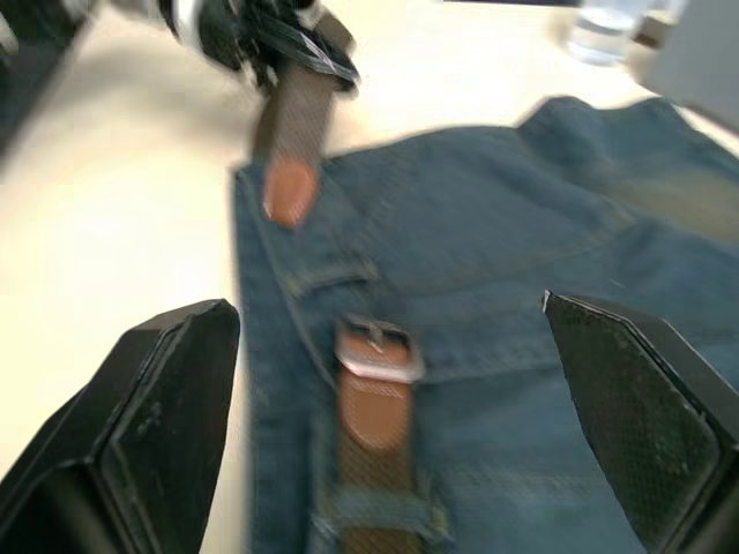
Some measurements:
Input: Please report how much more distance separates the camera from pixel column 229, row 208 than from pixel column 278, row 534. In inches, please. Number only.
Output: 5.4
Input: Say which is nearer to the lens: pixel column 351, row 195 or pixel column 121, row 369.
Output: pixel column 121, row 369
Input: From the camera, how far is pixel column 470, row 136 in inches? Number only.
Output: 15.3
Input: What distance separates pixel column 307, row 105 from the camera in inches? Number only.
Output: 10.4
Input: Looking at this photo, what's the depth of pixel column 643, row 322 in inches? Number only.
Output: 2.9
